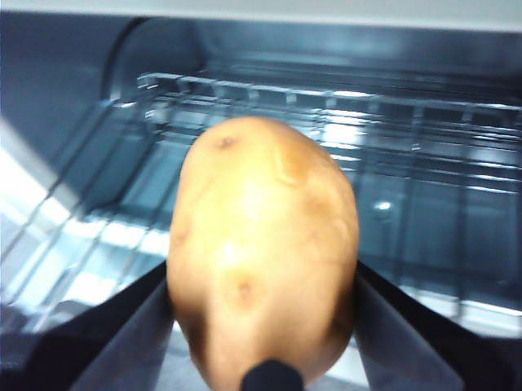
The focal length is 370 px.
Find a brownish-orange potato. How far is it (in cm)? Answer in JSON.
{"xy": [262, 262], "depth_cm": 8.5}
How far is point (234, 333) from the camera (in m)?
0.083
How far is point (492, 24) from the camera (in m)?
0.087
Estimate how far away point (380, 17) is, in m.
0.092
